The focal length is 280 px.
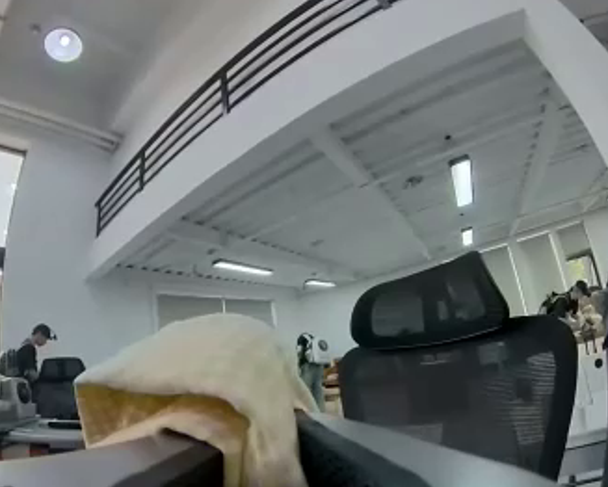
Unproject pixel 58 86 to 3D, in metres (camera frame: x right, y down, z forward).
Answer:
(-4.098, -2.832, 3.536)

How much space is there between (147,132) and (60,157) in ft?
5.76

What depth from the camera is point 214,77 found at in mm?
2580

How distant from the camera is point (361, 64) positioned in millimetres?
1515

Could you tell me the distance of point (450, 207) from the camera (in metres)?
4.00

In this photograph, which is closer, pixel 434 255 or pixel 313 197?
pixel 313 197

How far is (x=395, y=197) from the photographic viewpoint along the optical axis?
3519 millimetres

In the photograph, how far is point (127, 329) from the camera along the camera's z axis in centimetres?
385.8

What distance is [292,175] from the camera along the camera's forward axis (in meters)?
2.74

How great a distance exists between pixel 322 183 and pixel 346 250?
2382mm

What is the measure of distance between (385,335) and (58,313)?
4.46 meters

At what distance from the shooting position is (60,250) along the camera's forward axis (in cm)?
333.5

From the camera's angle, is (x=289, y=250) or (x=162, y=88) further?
(x=289, y=250)

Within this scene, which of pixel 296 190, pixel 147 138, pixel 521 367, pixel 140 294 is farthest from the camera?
pixel 140 294

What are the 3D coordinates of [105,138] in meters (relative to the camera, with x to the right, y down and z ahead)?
(-3.373, -1.897, 4.090)

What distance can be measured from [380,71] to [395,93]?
0.59 m

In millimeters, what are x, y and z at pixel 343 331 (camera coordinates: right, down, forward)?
(1008, 2220, 6863)

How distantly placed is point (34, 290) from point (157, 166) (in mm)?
2499

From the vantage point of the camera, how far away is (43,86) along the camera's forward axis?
331.0 cm

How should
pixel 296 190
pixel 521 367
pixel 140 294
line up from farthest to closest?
pixel 140 294 → pixel 296 190 → pixel 521 367

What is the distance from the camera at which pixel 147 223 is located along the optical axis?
2530mm

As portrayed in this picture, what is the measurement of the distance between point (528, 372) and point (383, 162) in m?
2.64
